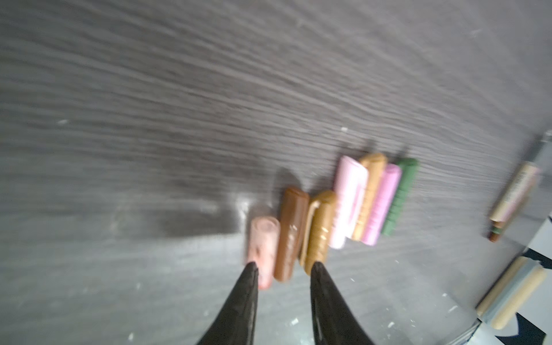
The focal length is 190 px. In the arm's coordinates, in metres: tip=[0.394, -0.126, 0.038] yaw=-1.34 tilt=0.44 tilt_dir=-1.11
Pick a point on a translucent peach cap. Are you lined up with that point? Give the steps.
Translucent peach cap: at (262, 247)
Spot straight below the gripper: (271, 257)
Error right in the picture ≈ -0.004 m
Error up in the picture ≈ 0.007 m
Picture right, in the arm's axes = (cos(yaw), sin(yaw)) = (cos(-1.34), sin(-1.34)) = (0.229, -0.973)
Picture up, in the arm's axes = (-sin(yaw), cos(yaw)) = (0.973, 0.229)
Move = error right · picture right + error up · picture up = -0.004 · (0.229, -0.973) + 0.007 · (0.973, 0.229) = (0.006, 0.005) m
New position = tip + move = (0.394, -0.126) + (0.006, 0.005) = (0.400, -0.121) m
Distance to move = √(0.006² + 0.005²) = 0.008 m
Lined up (within 0.02 m)? 0.008 < 0.02, so yes
